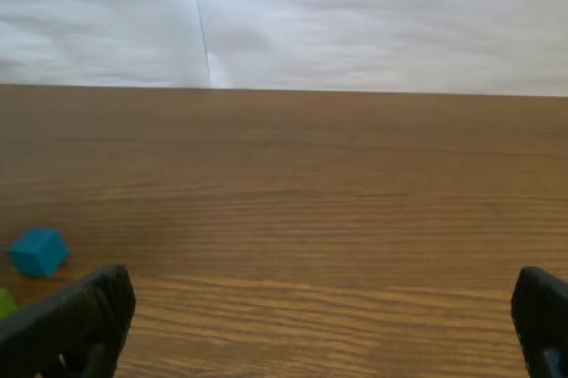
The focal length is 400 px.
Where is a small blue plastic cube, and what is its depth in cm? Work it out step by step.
Position in the image: (39, 250)
Opposite edges: (23, 236), (55, 269)
Span in the image = √((55 - 23)² + (269 - 236)²) = 46 px
Real span ≈ 3.7 cm
Distance from the camera = focal length × real span / span in the image = 400 × 3.7 / 46 = 32.2 cm
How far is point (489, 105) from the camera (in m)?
0.59
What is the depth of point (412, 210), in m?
0.39
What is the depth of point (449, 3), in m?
0.55
